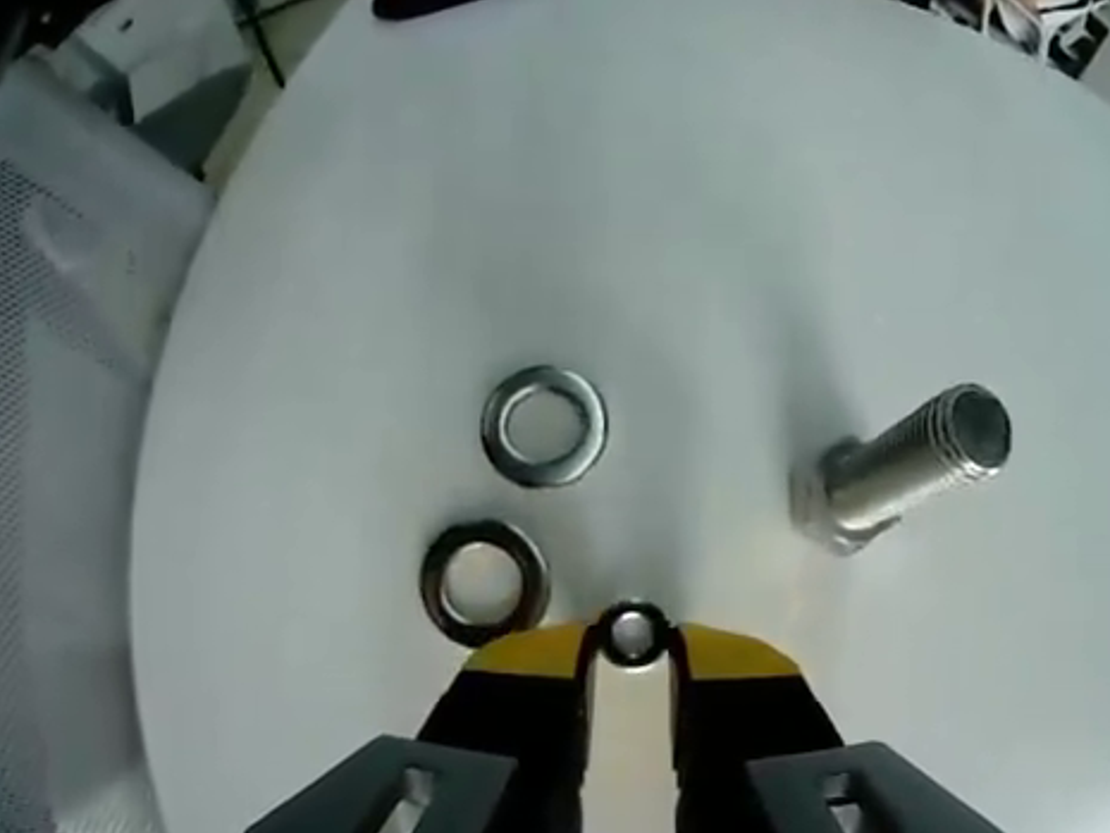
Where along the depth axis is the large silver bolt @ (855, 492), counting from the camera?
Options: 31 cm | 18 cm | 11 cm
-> 11 cm
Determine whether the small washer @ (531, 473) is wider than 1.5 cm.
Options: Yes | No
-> Yes
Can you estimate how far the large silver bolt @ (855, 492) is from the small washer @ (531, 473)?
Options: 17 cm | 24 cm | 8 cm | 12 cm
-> 8 cm
